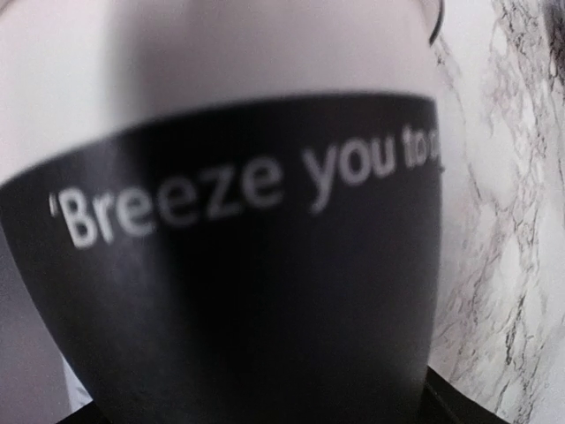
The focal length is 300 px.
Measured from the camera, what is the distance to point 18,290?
0.124 m

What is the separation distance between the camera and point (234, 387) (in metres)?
0.043

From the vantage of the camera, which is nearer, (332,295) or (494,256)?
(332,295)

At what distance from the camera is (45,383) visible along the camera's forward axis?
12.7 centimetres

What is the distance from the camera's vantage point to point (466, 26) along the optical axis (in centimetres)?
8.5

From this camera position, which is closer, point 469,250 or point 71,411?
point 469,250

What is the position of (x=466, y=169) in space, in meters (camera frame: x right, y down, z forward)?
(0.065, -0.014, 0.089)

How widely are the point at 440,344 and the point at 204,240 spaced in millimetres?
98

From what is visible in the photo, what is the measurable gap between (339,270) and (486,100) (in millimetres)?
91

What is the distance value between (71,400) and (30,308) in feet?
0.191

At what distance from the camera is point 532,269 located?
3.37 inches

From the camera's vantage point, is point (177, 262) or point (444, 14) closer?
point (177, 262)

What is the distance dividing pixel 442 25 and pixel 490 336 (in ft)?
0.388

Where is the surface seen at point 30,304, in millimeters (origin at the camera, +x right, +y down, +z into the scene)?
(-133, 51, 123)

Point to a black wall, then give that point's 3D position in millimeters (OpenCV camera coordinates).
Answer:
(265,309), at (-1, 14, 42)

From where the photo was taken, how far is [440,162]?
0.088m

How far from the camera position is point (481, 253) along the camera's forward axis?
89mm

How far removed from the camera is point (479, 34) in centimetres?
8.4
